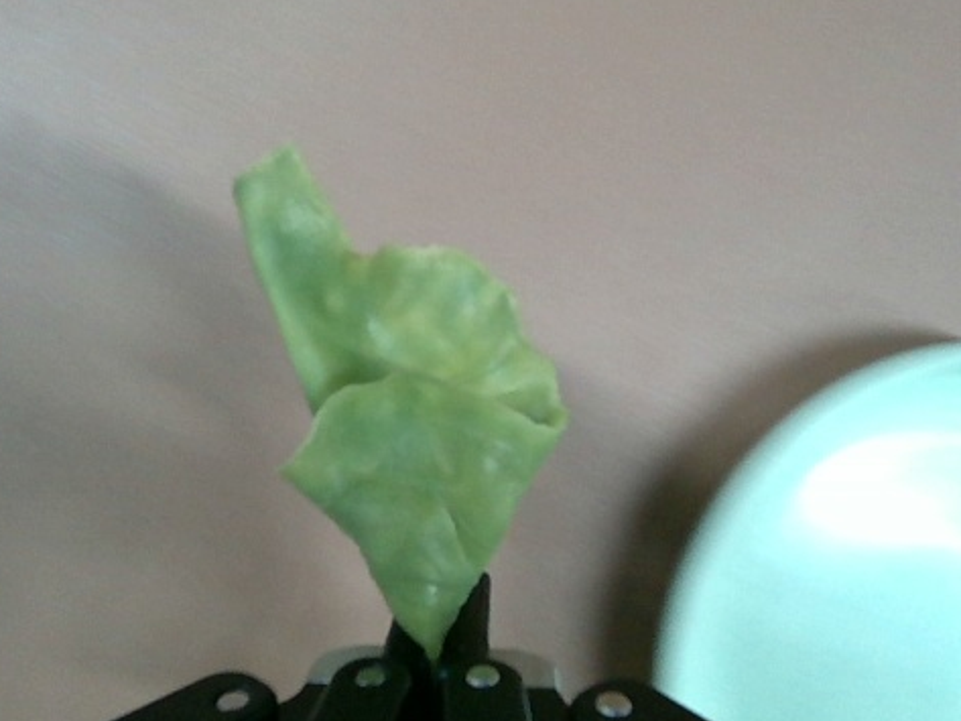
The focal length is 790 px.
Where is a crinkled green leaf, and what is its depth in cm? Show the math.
Location: (433, 397)
Opposite edges: (242, 179), (507, 526)
Apparent span = √((507 − 242)² + (526 − 179)²) = 437 px
True span ≈ 8.1 cm
Distance from the camera = focal length × true span / apparent span = 790 × 8.1 / 437 = 14.6 cm
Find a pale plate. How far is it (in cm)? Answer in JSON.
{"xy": [903, 610], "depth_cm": 24.9}
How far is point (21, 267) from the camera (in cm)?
20.8
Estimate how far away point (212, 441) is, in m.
0.217
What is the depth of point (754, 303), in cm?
23.9
